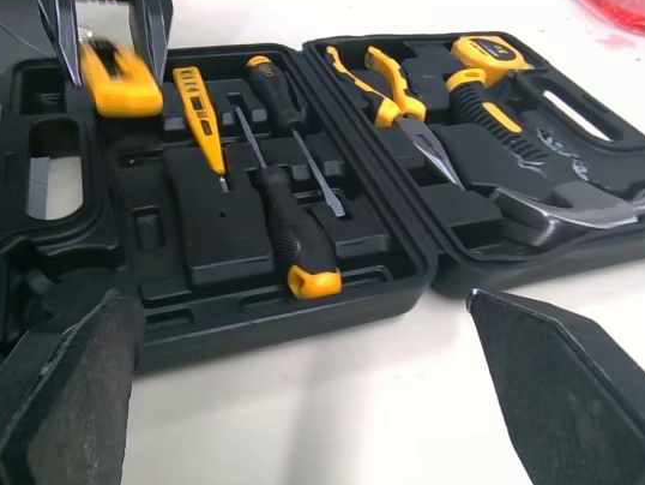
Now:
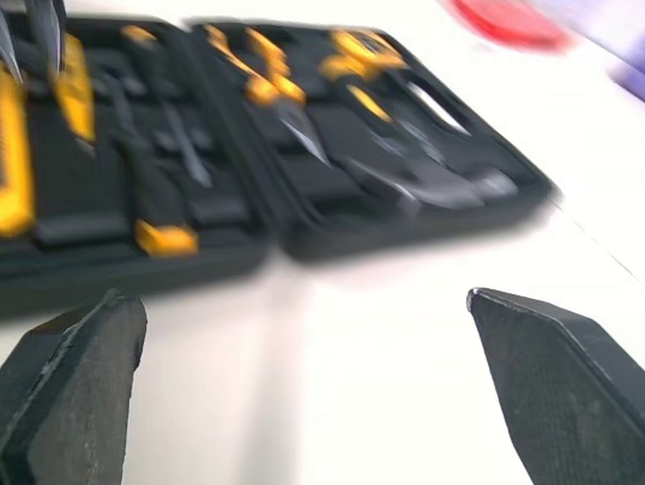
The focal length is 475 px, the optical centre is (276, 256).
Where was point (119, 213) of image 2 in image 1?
[264, 251]
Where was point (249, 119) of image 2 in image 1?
[381, 145]
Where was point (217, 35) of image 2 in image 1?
[334, 54]
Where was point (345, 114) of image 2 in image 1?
[477, 131]
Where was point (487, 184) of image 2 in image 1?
out of view
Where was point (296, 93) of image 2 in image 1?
[422, 111]
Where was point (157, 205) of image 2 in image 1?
[302, 244]
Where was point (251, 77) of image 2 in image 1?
[373, 97]
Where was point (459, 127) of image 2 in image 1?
[607, 138]
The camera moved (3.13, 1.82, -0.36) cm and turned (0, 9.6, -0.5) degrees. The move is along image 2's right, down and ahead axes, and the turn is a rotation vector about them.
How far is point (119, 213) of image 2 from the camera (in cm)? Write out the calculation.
Match in image 1: (264, 251)
Lens distortion: small
Without the rotation = (264, 251) rotated by (0, -9.6, 0.5) degrees = (183, 250)
Disparity in x = 183 − 119 = 64 px
Pixels from centre = 183 − 276 = -93 px
Depth = (focal length × move right − pixels from centre × move ahead) ÷ disparity = (475 × 3.13 − (-93) × (-0.36)) ÷ 64 = (1486.75 − 33.48) ÷ 64 = 1453.27 ÷ 64 = 22.7 cm
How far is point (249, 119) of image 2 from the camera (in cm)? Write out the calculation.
Match in image 1: (381, 145)
Lens distortion: small
Without the rotation = (381, 145) rotated by (0, -9.6, 0.5) degrees = (301, 148)
Disparity in x = 301 − 249 = 52 px
Pixels from centre = 301 − 276 = 25 px
Depth = (focal length × move right − pixels from centre × move ahead) ÷ disparity = (475 × 3.13 − 25 × (-0.36)) ÷ 52 = (1486.75 − (-9)) ÷ 52 = 1495.75 ÷ 52 = 28.8 cm
